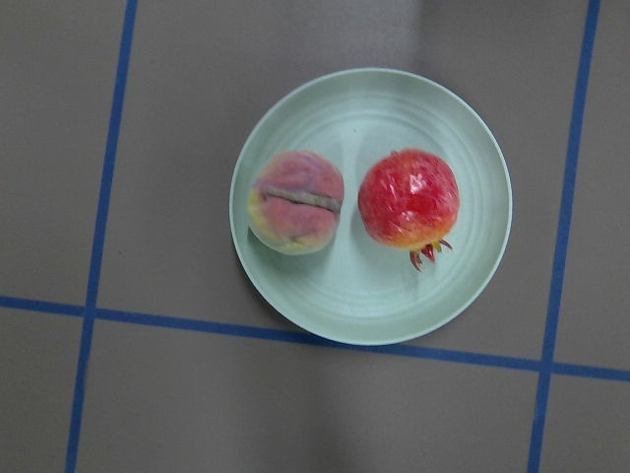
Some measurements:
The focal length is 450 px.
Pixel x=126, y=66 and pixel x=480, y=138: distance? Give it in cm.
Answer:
Approximately 31.6 centimeters.
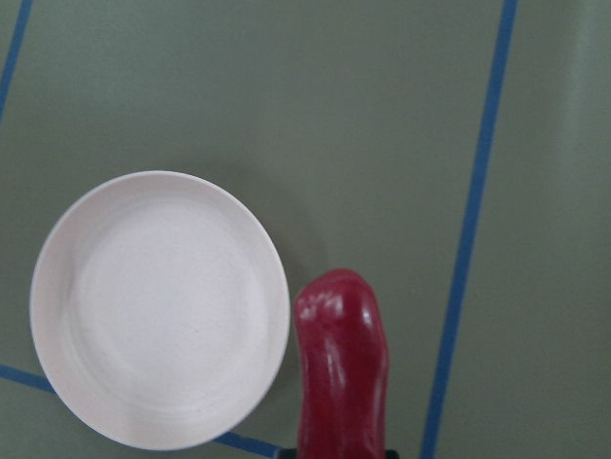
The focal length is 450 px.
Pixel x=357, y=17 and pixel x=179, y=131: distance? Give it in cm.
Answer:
Approximately 16.4 centimeters.
